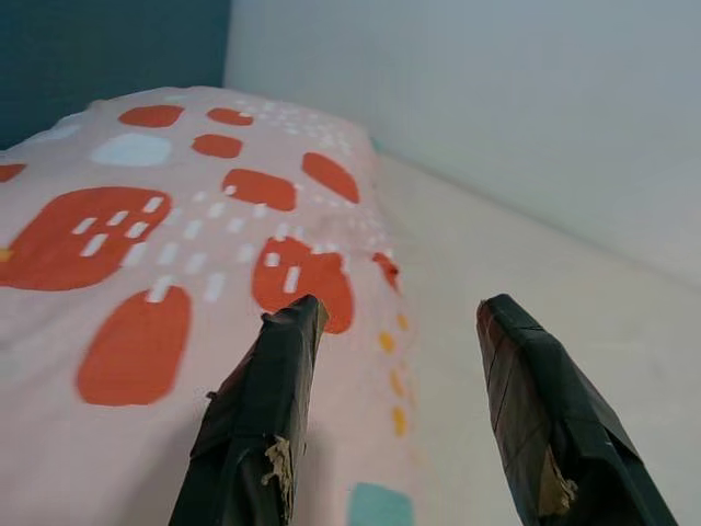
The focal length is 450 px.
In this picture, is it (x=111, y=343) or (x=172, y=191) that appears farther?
(x=172, y=191)

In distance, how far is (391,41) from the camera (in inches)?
32.17

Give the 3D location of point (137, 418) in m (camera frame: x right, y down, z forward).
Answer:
(-0.085, 0.063, 0.177)

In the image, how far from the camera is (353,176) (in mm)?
428

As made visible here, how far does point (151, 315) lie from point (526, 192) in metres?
0.776

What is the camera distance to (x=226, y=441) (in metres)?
0.065

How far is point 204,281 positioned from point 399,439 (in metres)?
0.129

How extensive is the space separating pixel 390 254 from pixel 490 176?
1.801 ft

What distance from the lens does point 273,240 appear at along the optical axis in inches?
11.01

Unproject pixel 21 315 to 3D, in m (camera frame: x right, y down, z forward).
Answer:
(-0.144, 0.025, 0.196)

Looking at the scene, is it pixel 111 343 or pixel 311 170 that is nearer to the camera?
pixel 111 343

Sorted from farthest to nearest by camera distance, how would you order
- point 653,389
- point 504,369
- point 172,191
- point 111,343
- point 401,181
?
point 401,181 → point 653,389 → point 172,191 → point 111,343 → point 504,369

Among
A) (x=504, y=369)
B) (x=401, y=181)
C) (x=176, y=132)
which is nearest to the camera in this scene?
(x=504, y=369)

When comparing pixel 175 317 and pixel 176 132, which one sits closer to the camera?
pixel 175 317

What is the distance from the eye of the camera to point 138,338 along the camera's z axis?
0.655 feet

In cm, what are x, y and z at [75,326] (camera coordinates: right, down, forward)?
(-12.1, 3.0, 19.7)

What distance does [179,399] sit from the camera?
18.8 cm

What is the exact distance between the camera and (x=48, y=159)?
0.294 meters

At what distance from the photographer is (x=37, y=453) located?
6.36 inches

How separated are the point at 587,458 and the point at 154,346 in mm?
182

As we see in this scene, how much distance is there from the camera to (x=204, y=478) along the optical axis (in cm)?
6.1

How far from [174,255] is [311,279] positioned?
0.078 m

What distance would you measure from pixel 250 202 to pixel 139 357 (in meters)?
0.140
